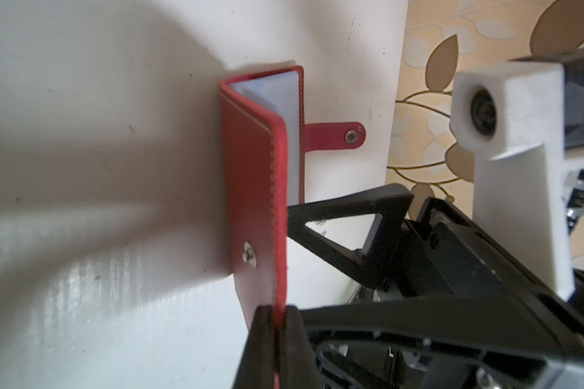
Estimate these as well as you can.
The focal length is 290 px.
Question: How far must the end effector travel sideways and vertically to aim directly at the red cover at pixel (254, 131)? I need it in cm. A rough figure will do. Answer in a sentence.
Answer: Move the gripper 1 centimetre to the left and 5 centimetres up.

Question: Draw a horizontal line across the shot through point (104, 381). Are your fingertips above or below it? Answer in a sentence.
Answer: The fingertips appear above point (104, 381) in the shot.

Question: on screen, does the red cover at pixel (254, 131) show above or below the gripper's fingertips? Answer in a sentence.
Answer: In the image, the red cover at pixel (254, 131) is above the gripper's fingertips.

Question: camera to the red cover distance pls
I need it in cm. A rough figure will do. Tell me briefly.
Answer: 9 centimetres from the camera.

